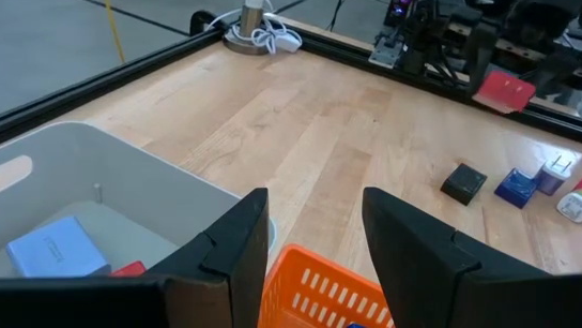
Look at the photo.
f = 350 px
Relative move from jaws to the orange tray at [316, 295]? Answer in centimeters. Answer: 1.4 centimeters right, then 13.1 centimeters down, then 9.5 centimeters forward
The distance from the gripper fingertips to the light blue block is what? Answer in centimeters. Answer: 21.6 centimeters
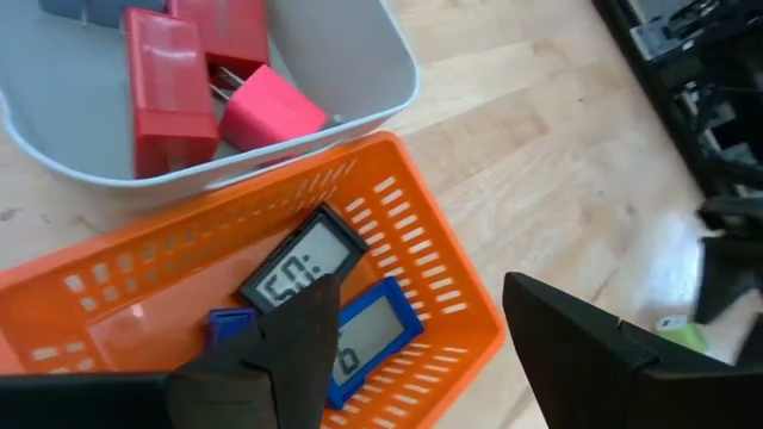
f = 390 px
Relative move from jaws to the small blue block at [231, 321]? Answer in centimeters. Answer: 7.1 centimeters left, then 3.6 centimeters down, then 3.4 centimeters forward
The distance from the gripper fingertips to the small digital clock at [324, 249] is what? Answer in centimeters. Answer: 9.7 centimeters
